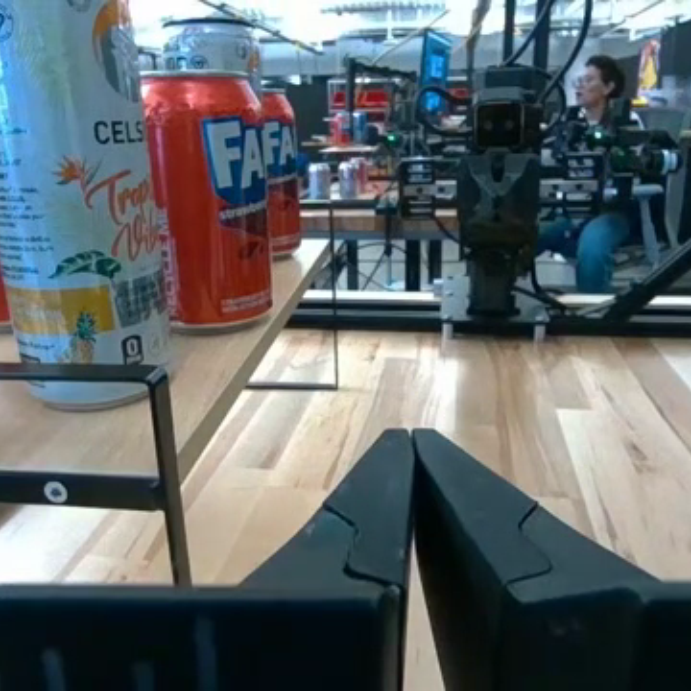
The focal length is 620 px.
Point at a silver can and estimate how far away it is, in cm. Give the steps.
Pixel: (210, 45)
Opposite edges: (164, 57), (260, 57)
Size in the image = 260 - 164 = 96 px
Physical size ≈ 5.3 cm
Depth = focal length × physical size / size in the image = 620 × 5.3 / 96 = 34.2 cm
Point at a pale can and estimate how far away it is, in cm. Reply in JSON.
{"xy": [43, 50], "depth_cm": 18.8}
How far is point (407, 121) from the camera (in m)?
1.936
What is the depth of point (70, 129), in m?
0.197
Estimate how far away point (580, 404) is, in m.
0.568
